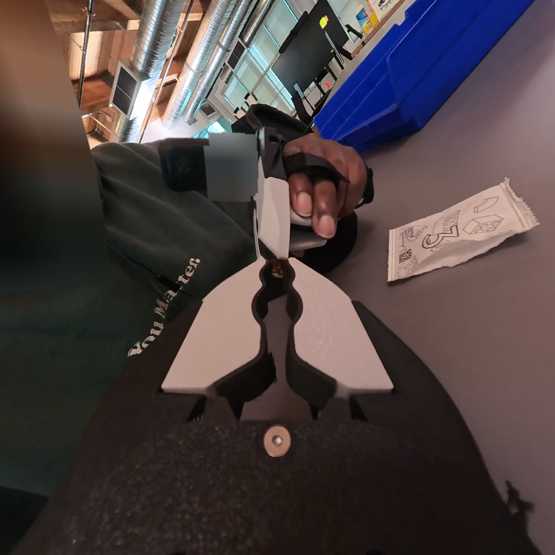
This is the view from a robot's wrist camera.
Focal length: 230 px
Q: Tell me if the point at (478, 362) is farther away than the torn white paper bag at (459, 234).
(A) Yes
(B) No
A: B
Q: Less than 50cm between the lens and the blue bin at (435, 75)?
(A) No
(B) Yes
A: B
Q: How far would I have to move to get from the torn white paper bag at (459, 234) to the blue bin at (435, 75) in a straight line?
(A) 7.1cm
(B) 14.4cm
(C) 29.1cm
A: C
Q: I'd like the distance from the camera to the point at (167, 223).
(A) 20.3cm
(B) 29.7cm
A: B
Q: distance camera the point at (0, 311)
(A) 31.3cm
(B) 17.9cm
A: B
